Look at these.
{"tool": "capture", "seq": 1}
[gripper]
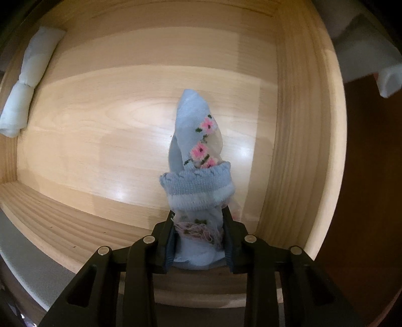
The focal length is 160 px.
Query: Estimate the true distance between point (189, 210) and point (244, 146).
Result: around 0.072 m
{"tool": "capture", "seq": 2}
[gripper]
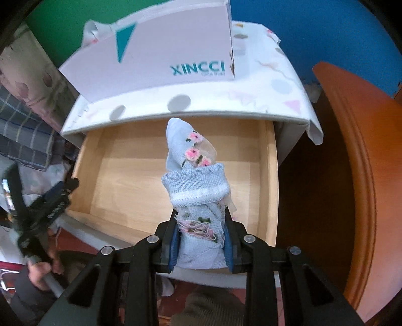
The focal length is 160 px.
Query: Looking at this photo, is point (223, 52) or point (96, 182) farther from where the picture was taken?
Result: point (96, 182)
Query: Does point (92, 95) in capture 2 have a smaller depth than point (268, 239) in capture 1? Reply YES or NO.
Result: NO
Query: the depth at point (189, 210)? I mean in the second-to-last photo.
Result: around 0.087 m
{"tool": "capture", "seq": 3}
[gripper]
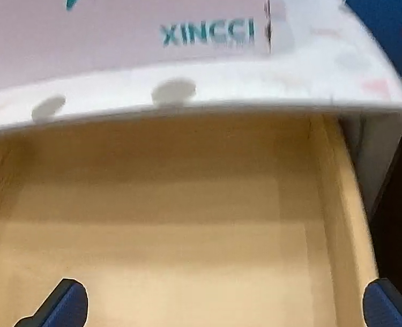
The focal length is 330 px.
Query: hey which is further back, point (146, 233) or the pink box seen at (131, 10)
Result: point (146, 233)
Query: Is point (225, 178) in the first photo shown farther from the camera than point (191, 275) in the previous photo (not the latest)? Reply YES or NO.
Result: NO
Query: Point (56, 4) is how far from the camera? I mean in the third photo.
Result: around 0.245 m
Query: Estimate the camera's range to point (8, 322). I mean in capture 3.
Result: around 0.275 m
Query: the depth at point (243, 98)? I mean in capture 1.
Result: around 0.115 m
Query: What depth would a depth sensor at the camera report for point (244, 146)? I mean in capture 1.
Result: around 0.124 m
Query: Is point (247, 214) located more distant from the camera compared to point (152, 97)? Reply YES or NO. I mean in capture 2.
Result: YES
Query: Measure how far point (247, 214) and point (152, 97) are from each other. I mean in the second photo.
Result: around 0.257 m
